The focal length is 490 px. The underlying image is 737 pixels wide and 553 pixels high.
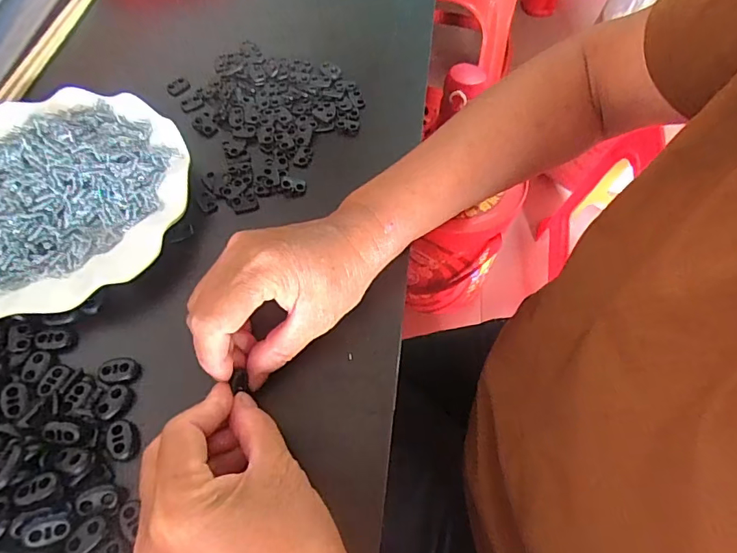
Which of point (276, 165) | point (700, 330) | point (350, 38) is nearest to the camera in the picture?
point (700, 330)

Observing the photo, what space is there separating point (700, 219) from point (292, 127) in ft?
0.94

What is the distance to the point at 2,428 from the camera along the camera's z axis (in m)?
0.28

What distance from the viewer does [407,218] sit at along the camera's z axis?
301mm

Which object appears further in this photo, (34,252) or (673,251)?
(34,252)

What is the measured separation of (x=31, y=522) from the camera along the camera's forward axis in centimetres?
24.7

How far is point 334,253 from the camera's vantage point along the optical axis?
0.908 ft

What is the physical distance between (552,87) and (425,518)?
1.116 feet

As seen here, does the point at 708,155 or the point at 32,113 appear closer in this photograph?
the point at 708,155

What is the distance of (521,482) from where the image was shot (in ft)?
1.01

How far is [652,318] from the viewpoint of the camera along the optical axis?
0.25 m

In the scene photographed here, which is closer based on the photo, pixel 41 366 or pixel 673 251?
pixel 673 251

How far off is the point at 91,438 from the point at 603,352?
0.29m

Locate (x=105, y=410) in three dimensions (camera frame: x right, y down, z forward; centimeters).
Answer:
(-15.2, 7.7, 28.8)

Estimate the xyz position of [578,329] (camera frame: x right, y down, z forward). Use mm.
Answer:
(130, 32, 302)

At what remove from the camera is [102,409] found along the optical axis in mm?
288

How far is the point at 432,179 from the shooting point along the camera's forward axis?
1.014ft

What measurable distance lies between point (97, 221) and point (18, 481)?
0.548ft

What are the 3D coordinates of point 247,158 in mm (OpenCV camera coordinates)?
(-93, -92, 377)

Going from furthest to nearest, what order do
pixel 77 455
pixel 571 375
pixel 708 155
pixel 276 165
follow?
pixel 276 165, pixel 571 375, pixel 77 455, pixel 708 155

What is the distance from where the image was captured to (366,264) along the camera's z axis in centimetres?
29.1

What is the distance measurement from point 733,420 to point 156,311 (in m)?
0.34

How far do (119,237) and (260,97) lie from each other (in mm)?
159
